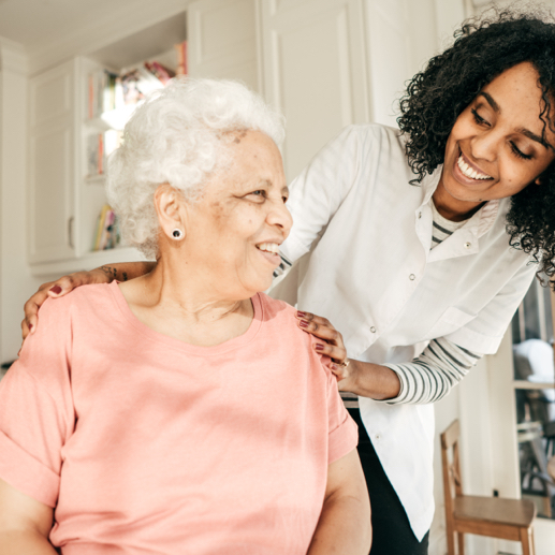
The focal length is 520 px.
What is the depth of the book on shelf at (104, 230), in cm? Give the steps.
Opposite edges: (108, 204), (101, 250)
Actual size ≈ 31.1 cm
Size in the image = √((108 - 101)² + (250 - 204)²) = 47 px
Distance from the camera = focal length × actual size / size in the image = 520 × 31.1 / 47 = 344.1 cm
